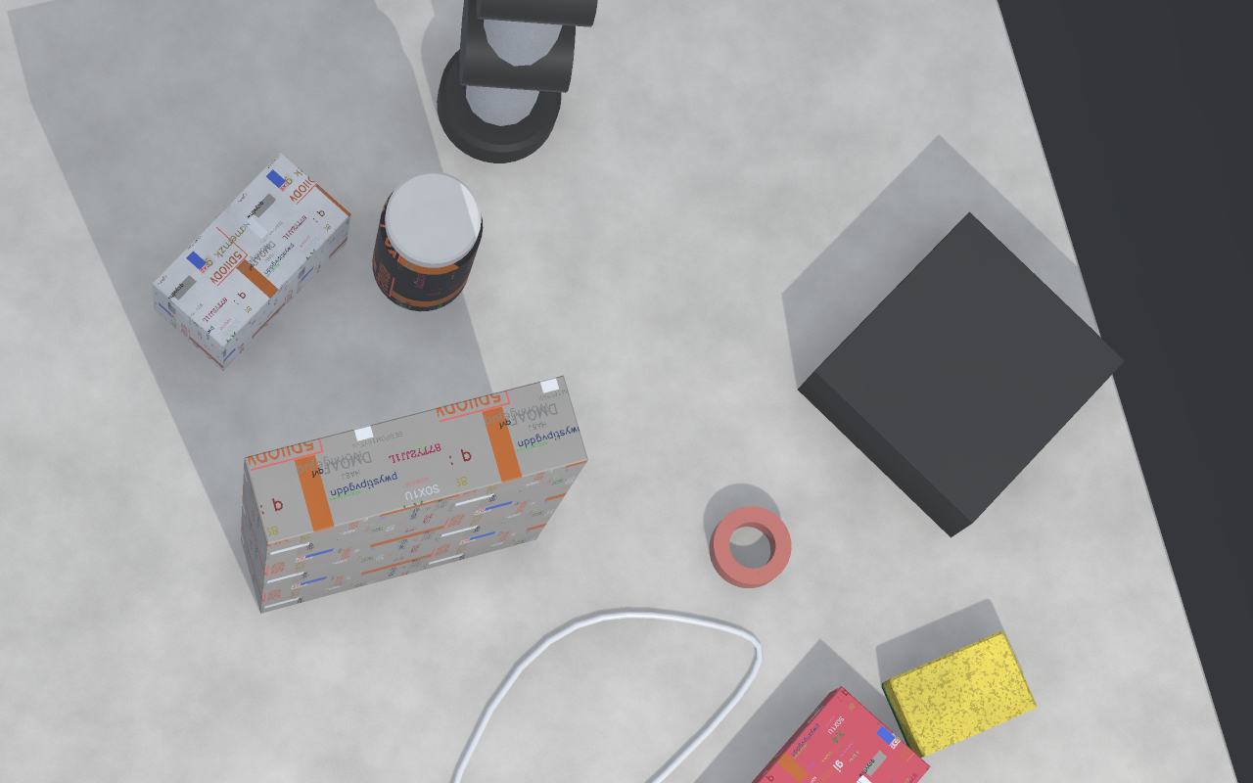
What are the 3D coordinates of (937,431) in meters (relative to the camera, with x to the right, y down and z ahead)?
(0.210, 0.027, 1.967)

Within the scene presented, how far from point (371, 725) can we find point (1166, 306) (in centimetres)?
74.0

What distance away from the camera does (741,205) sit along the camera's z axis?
204.8cm

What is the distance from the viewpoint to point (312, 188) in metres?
1.932

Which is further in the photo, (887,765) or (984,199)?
(984,199)

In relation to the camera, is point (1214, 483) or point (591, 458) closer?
point (591, 458)

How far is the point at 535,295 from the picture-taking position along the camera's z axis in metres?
2.014

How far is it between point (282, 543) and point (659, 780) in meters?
0.392

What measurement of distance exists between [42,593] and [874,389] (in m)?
0.572

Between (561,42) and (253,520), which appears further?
(561,42)

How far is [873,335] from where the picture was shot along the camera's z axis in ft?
6.481

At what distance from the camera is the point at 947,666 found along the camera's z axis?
1967 mm

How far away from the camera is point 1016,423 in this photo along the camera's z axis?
1976mm

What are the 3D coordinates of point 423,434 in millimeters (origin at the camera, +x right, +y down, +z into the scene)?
(-118, 25, 1686)

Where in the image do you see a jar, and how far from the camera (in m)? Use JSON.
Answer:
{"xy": [427, 241], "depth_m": 1.880}

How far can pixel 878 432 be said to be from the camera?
196.2 cm

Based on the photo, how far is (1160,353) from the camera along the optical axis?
230.9 centimetres

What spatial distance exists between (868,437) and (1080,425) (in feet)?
0.546
